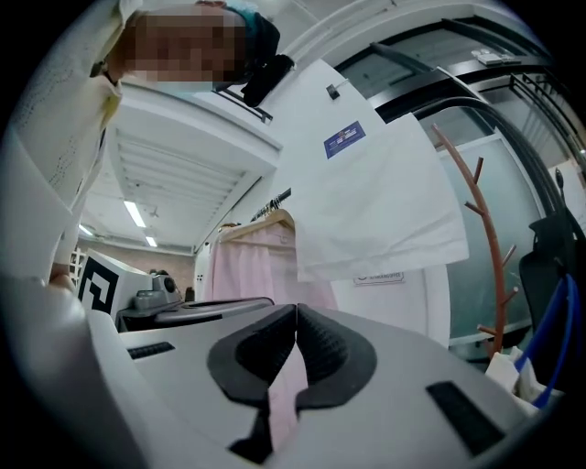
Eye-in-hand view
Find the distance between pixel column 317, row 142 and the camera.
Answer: 1003 mm
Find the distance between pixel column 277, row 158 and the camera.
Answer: 1434 mm
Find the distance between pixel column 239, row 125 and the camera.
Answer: 1106 mm
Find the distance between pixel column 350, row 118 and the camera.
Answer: 792 mm
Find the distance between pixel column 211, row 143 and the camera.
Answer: 997 mm
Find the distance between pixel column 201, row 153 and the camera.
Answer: 1162 mm
